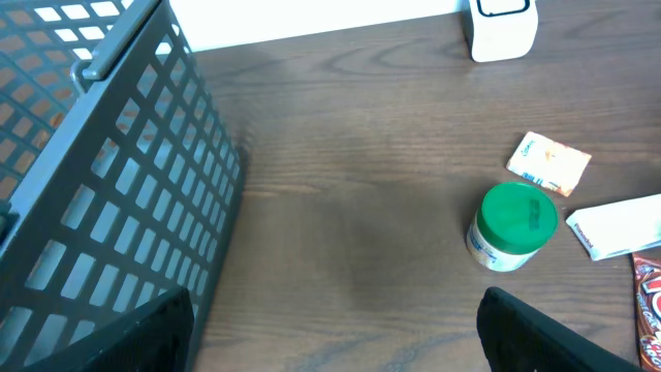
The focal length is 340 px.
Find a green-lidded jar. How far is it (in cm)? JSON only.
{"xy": [512, 227], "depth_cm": 30.5}
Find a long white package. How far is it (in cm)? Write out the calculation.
Location: (616, 227)
Endpoints: (612, 204), (622, 254)
Size in the image = √((622 - 612)² + (254 - 204)²) = 51 px
True size ≈ 5.3 cm
Distance = focal length · true size / size in the image = 340 · 5.3 / 51 = 35.3 cm
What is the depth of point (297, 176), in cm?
47.1
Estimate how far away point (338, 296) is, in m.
0.38
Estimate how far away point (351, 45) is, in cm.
59.1
